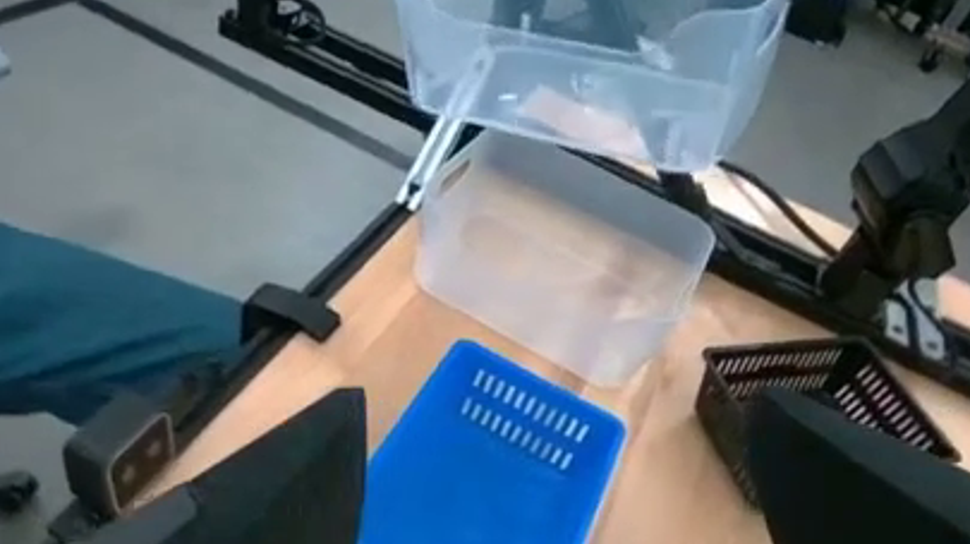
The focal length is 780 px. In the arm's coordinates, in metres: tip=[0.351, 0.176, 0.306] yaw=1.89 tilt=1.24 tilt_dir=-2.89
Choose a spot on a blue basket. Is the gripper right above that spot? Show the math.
Blue basket: at (496, 451)
Going straight down, the gripper lands: below the image
Gap right in the image ≈ 0.058 m
Gap up in the image ≈ 0.226 m
Image right, in the arm's axes = (cos(yaw), sin(yaw)) = (cos(1.89), sin(1.89)) = (-0.314, 0.949)
Image up, in the arm's axes = (-sin(yaw), cos(yaw)) = (-0.949, -0.314)
Move = gap right × image right + gap up × image up = 0.058 × (-0.314, 0.949) + 0.226 × (-0.949, -0.314) = (-0.233, -0.016) m
New position = tip + move = (0.351, 0.176) + (-0.233, -0.016) = (0.118, 0.160) m
Length of the move = √((-0.233)² + (-0.016)²) = 0.234 m
Lined up (within 0.02 m)? 0.234 ≥ 0.02, so no
